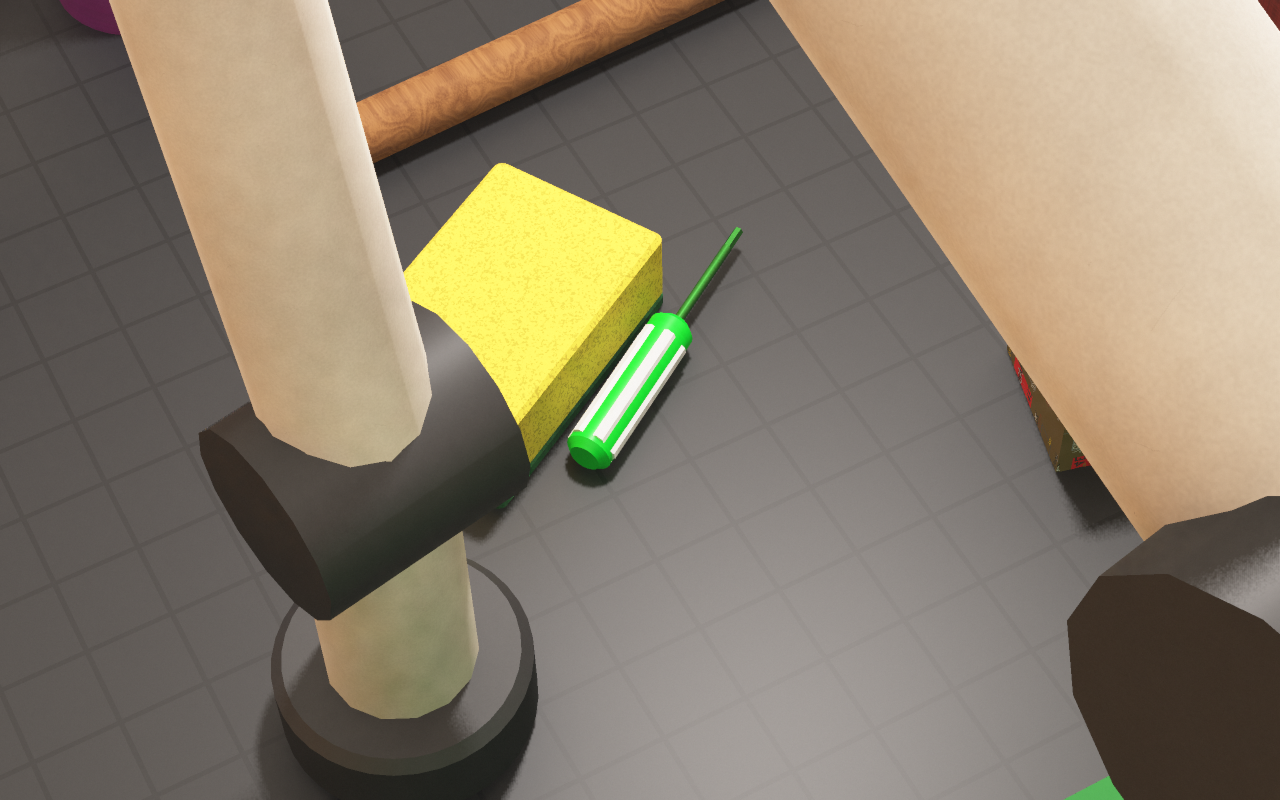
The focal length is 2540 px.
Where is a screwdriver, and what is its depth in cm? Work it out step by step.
Position in the image: (638, 378)
Opposite edges: (640, 333), (680, 360)
Size in pixels = √((680 − 640)² + (360 − 333)²) = 48 px
Actual size ≈ 1.8 cm
Distance = focal length × actual size ÷ size in pixels = 2540 × 1.8 ÷ 48 = 95.2 cm
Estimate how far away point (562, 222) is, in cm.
94.9
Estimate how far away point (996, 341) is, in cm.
96.2
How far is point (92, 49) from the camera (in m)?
1.062
